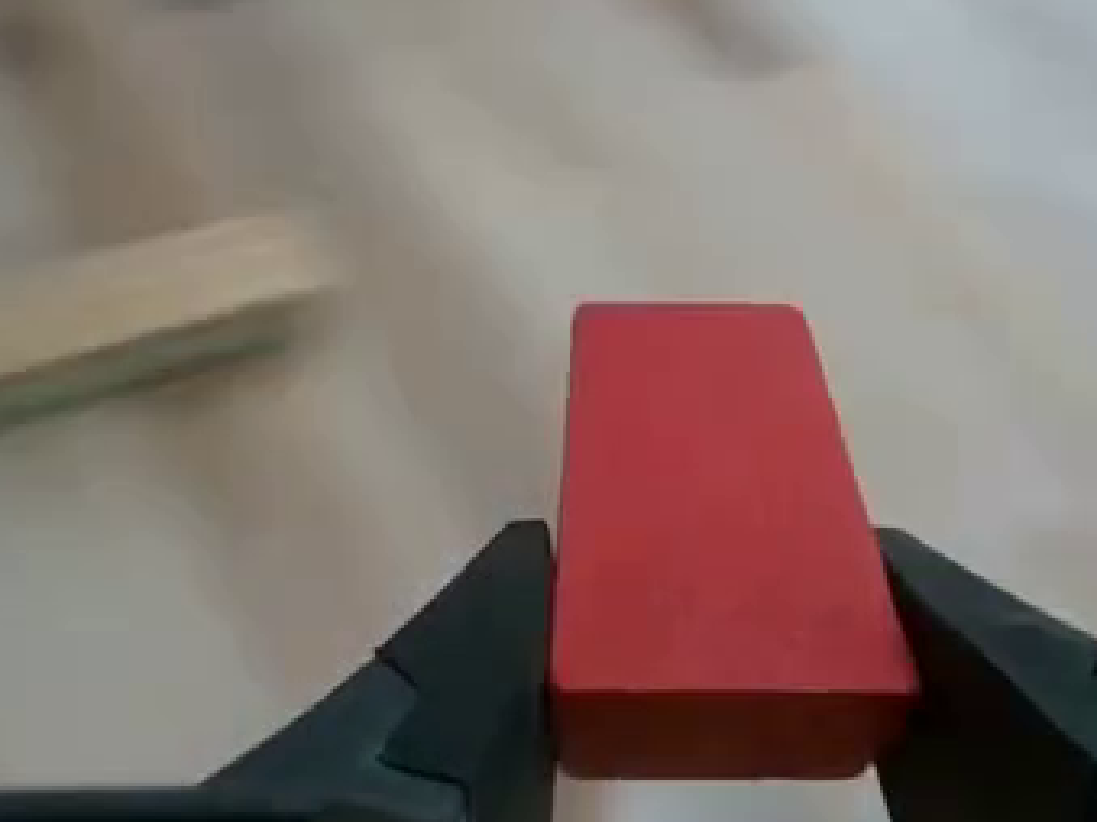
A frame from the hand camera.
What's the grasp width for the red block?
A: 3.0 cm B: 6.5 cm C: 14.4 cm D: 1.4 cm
A: 3.0 cm
